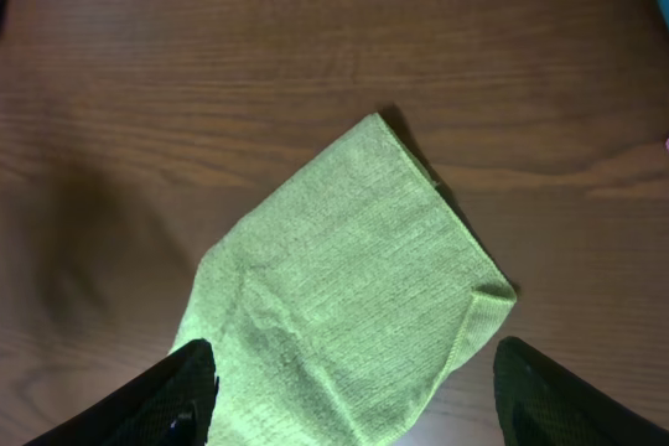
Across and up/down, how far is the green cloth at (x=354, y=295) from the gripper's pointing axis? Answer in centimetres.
right: 0.3 centimeters, down: 11.2 centimeters
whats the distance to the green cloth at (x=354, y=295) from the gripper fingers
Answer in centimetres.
22.1 centimeters
